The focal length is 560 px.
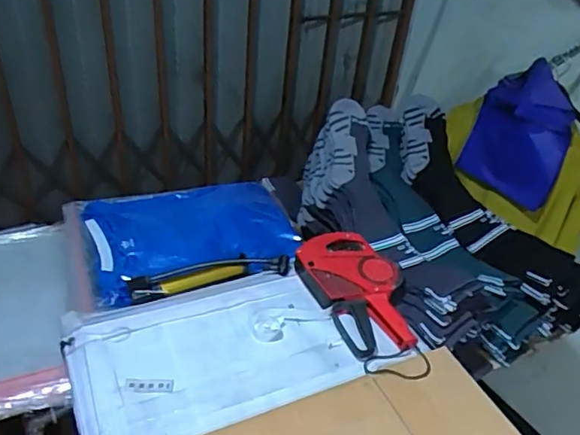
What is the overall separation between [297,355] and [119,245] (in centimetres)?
36.6

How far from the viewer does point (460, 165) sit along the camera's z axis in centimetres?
155.3

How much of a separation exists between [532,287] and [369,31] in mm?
1502

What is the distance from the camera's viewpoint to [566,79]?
1578mm

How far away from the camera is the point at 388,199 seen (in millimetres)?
1053

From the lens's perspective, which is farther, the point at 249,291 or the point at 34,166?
the point at 34,166

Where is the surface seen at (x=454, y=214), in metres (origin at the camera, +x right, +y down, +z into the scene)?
(0.326, -0.005, 1.106)

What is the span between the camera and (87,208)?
0.99m

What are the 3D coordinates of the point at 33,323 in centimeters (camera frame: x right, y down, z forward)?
(-40.3, 16.7, 87.5)

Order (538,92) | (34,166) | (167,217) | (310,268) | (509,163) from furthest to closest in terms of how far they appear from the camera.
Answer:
(34,166) > (509,163) > (538,92) > (167,217) > (310,268)

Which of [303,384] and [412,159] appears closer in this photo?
[303,384]

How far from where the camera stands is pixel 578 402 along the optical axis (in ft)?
5.52

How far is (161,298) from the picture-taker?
0.83 m

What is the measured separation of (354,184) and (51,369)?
57.7 centimetres

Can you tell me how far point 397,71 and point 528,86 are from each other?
0.97 m

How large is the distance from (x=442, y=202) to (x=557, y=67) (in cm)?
56.3

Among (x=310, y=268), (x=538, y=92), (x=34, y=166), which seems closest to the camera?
(x=310, y=268)

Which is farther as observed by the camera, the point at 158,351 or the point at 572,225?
the point at 572,225

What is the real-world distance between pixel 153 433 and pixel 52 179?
1.32 m

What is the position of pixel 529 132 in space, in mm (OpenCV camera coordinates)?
(594, -210, 1390)

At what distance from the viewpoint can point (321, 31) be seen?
2045 millimetres

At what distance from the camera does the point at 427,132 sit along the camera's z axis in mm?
1167

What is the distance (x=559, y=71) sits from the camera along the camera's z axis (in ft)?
4.65
